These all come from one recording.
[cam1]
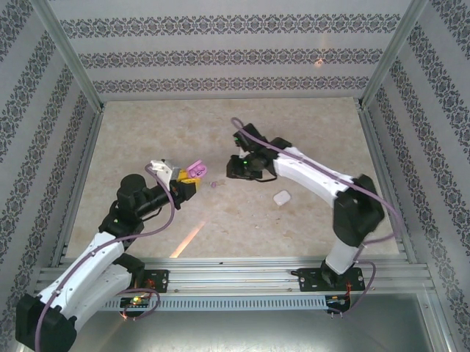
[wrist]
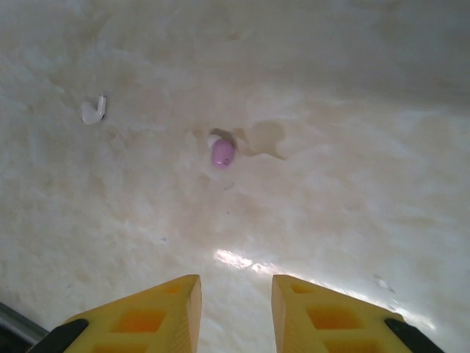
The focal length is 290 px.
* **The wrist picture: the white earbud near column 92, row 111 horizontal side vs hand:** Left.
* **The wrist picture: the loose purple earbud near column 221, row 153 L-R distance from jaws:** Left: 1.0 centimeters.
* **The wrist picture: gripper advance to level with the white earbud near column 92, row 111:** 20.4 centimeters.
